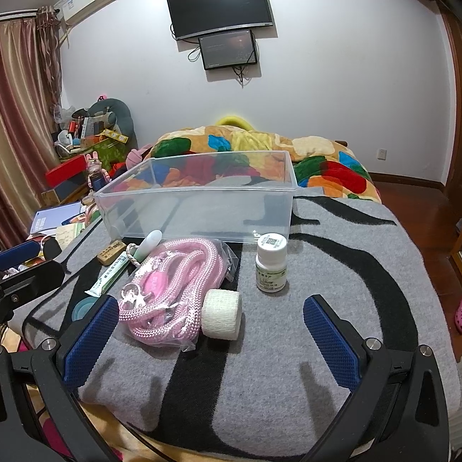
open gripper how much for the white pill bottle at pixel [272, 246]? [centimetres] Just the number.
2.6
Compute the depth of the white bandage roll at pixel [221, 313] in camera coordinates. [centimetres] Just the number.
14.1
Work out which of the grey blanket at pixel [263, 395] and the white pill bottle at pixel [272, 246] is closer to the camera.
grey blanket
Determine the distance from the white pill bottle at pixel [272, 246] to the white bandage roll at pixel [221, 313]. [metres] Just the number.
0.068
